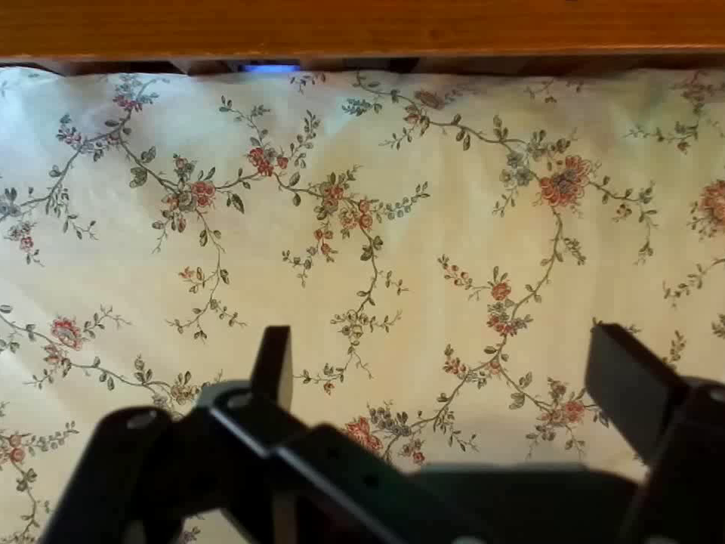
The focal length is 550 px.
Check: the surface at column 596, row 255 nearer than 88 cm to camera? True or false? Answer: True
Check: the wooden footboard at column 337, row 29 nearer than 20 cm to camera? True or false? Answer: False
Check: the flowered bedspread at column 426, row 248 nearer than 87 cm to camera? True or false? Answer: True
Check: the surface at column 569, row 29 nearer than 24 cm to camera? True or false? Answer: False
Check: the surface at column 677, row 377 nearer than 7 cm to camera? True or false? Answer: False
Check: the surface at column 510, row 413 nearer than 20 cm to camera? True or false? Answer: False
